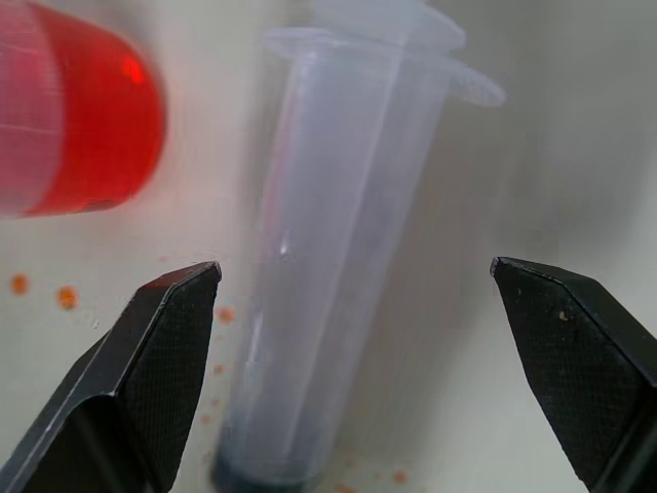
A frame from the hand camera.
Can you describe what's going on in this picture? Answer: A translucent plastic syringe lies between two black gripper fingers on a pale surface. At the upper left is part of a clear container with something bright red in it. Small orange-red spots are scattered over the surface.
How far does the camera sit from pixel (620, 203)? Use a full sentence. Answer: Pixel (620, 203) has a depth from the camera of 102mm.
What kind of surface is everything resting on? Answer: A pale, off-white surface with orange-red spots
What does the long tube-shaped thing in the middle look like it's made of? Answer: Translucent plastic
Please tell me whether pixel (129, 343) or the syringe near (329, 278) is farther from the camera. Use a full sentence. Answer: Of the pair pixel (129, 343) and the syringe near (329, 278), the one farther out is the syringe near (329, 278).
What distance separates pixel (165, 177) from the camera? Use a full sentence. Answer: From the lens, pixel (165, 177) is about 143mm away.
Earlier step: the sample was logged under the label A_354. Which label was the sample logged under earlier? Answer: A_354
